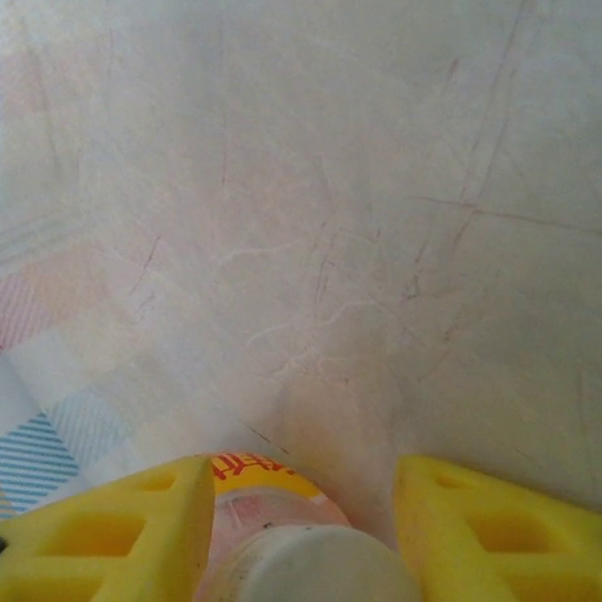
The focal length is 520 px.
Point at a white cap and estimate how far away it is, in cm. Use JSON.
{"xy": [324, 562], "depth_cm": 7.2}
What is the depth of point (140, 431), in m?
0.259
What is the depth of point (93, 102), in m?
0.125
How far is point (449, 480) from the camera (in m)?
0.080
